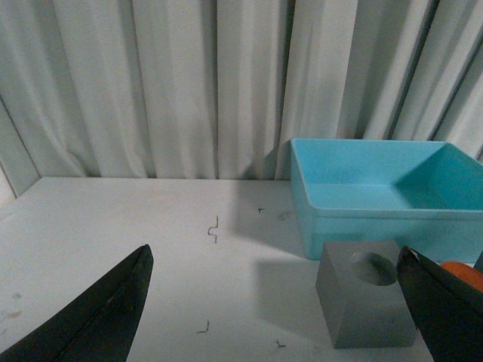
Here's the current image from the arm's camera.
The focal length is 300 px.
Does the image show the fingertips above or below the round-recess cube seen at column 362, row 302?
above
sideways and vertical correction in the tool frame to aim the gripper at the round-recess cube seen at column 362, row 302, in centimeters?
right 11.1 centimeters / down 17.8 centimeters
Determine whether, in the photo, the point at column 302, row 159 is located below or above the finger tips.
above
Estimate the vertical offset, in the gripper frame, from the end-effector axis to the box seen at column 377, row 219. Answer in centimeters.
down 16.7 centimeters
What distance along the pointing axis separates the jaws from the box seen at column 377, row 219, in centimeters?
24.4 centimeters
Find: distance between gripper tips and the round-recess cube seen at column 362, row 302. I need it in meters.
0.242 meters
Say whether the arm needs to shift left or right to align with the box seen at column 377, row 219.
right
